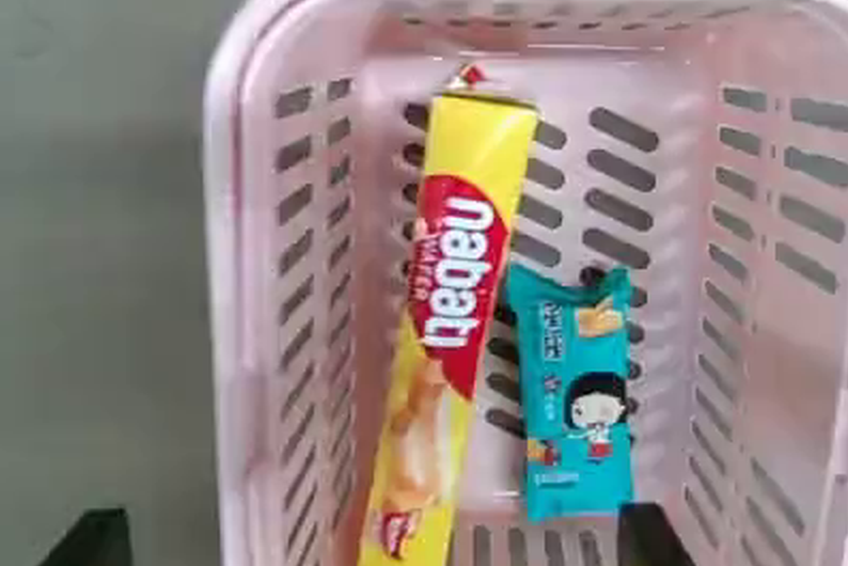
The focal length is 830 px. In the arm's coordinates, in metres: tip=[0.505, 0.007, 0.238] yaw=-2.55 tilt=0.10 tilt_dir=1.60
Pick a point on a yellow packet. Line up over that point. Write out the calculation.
Yellow packet: pixel (445, 327)
Going straight down, the gripper lands at: (426, 296)
Gap right in the image ≈ 0.007 m
Gap up in the image ≈ -0.011 m
Image right, in the arm's axes = (cos(yaw), sin(yaw)) = (cos(-2.55), sin(-2.55)) = (-0.830, -0.558)
Image up, in the arm's axes = (-sin(yaw), cos(yaw)) = (0.558, -0.830)
Move = gap right * image right + gap up * image up = 0.007 * (-0.830, -0.558) + (-0.011) * (0.558, -0.830) = (-0.012, 0.005) m
Target = tip + move = (0.505, 0.007) + (-0.012, 0.005) = (0.493, 0.012) m
Length of the move = sqrt((-0.012)^2 + 0.005^2) = 0.013 m
Lined up before the move (within 0.02 m)? 0.013 < 0.02, so yes
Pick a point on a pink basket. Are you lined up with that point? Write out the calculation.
Pink basket: pixel (244, 344)
Going straight down, the gripper lands at: (426, 296)
Gap right in the image ≈ -0.049 m
Gap up in the image ≈ 0.003 m
Image right, in the arm's axes = (cos(yaw), sin(yaw)) = (cos(-2.55), sin(-2.55)) = (-0.830, -0.558)
Image up, in the arm's axes = (-sin(yaw), cos(yaw)) = (0.558, -0.830)
Move = gap right * image right + gap up * image up = -0.049 * (-0.830, -0.558) + 0.003 * (0.558, -0.830) = (0.042, 0.025) m
Target = tip + move = (0.505, 0.007) + (0.042, 0.025) = (0.547, 0.032) m
Length of the move = sqrt(0.042^2 + 0.025^2) = 0.049 m
Lined up (within 0.02 m)? 0.049 >= 0.02, so no
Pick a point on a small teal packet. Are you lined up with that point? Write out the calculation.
Small teal packet: pixel (577, 391)
Going straight down, the gripper lands at: (426, 296)
Gap right in the image ≈ 0.062 m
Gap up in the image ≈ -0.061 m
Image right, in the arm's axes = (cos(yaw), sin(yaw)) = (cos(-2.55), sin(-2.55)) = (-0.830, -0.558)
Image up, in the arm's axes = (-sin(yaw), cos(yaw)) = (0.558, -0.830)
Move = gap right * image right + gap up * image up = 0.062 * (-0.830, -0.558) + (-0.061) * (0.558, -0.830) = (-0.085, 0.016) m
Target = tip + move = (0.505, 0.007) + (-0.085, 0.016) = (0.420, 0.023) m
Length of the move = sqrt((-0.085)^2 + 0.016^2) = 0.086 m
Lined up (within 0.02 m)? 0.086 >= 0.02, so no
